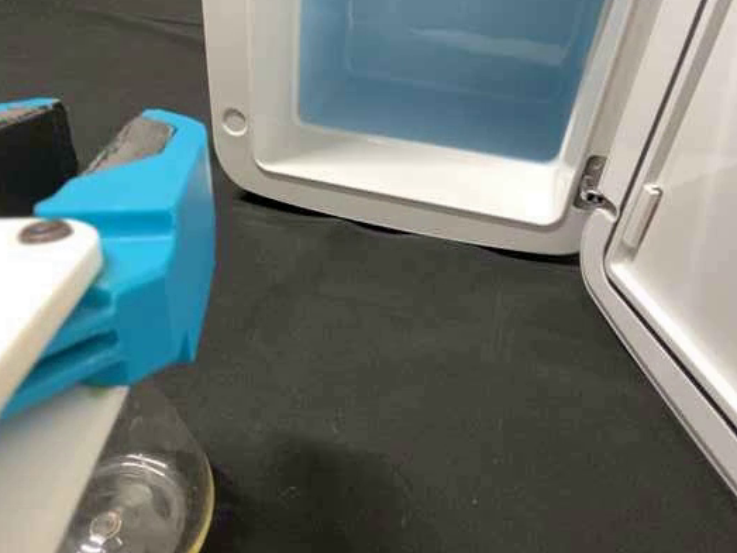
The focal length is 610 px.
<question>Quick one: point x=312, y=219 or point x=727, y=251, which is farther out from the camera? Answer in a sentence.</question>
<answer>As for point x=727, y=251 and point x=312, y=219, the farther away is point x=312, y=219.</answer>
<question>Quick one: point x=506, y=467 or point x=345, y=178, which is farther out from the camera? Answer in a sentence.</question>
<answer>As for point x=345, y=178 and point x=506, y=467, the farther away is point x=345, y=178.</answer>
<question>Quick one: point x=195, y=88 or point x=276, y=296, which is farther out from the camera? Answer in a sentence.</question>
<answer>As for point x=276, y=296 and point x=195, y=88, the farther away is point x=195, y=88.</answer>
